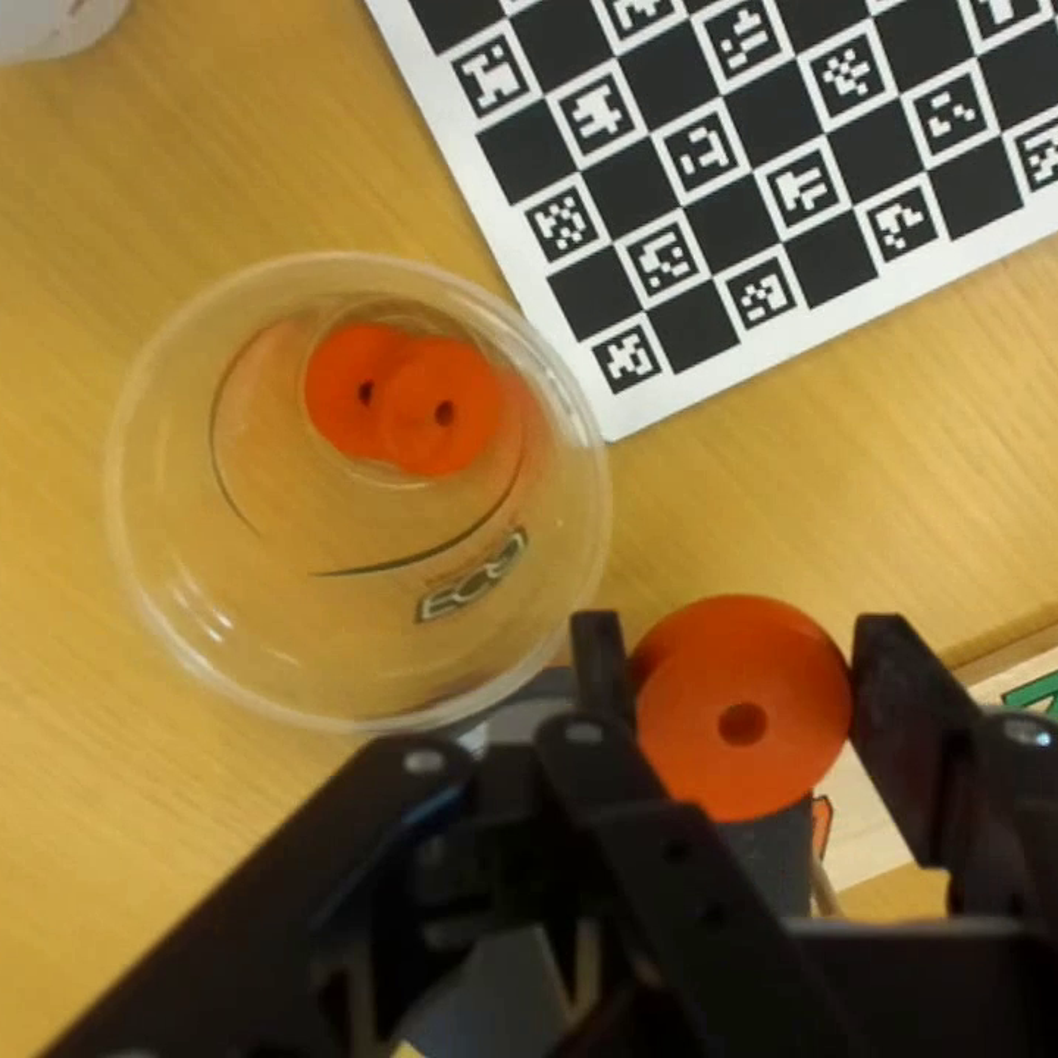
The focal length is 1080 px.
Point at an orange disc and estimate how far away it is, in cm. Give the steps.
Pixel: (764, 667)
Endpoints: (732, 593), (756, 818)
Size in pixels = √((756 − 732)² + (818 − 593)²) = 226 px
True size ≈ 3.7 cm
Depth = focal length × true size ÷ size in pixels = 1080 × 3.7 ÷ 226 = 17.7 cm
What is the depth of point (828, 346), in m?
0.308
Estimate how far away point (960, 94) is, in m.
0.272
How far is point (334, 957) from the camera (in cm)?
9.3
